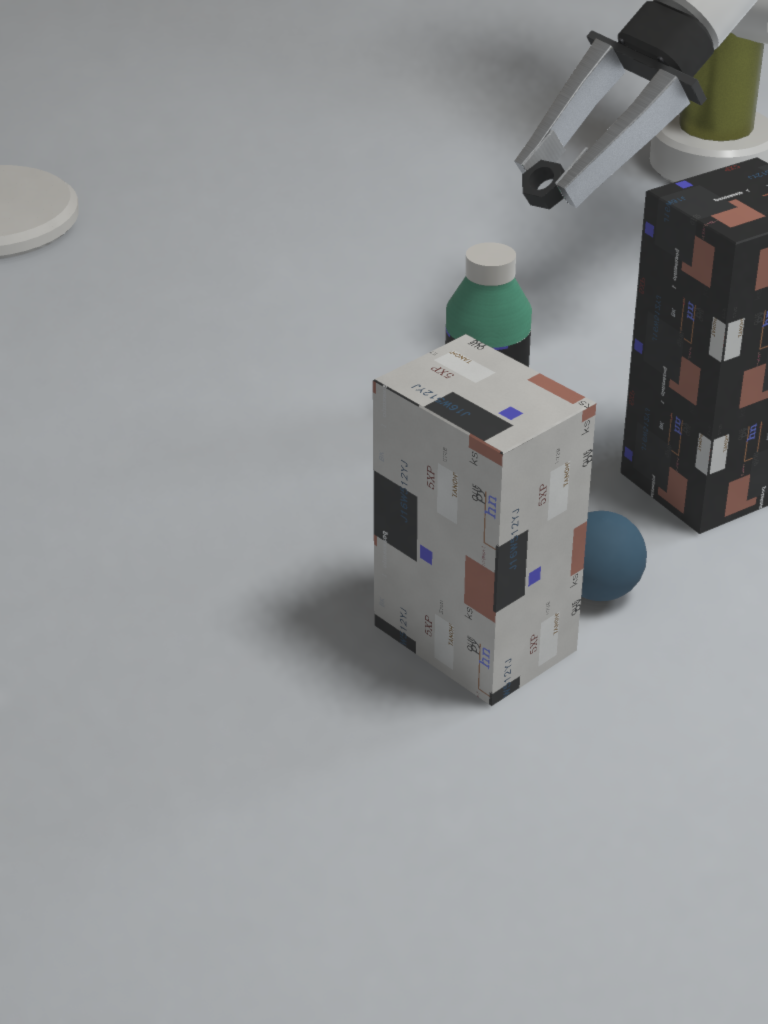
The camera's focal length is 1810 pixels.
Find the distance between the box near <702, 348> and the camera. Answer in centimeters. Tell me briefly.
Around 99.3 centimetres.
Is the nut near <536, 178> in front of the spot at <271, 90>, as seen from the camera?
Yes.
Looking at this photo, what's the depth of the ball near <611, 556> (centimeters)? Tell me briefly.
I'd say 97.1 centimetres.
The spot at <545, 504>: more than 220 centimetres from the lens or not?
No.
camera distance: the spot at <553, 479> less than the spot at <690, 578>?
Yes.
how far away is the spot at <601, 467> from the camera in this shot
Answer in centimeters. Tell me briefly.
110.9 centimetres, roughly.
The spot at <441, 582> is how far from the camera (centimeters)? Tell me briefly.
92.0 centimetres.
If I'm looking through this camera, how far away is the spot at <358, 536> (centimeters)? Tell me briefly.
Close to 105.2 centimetres.
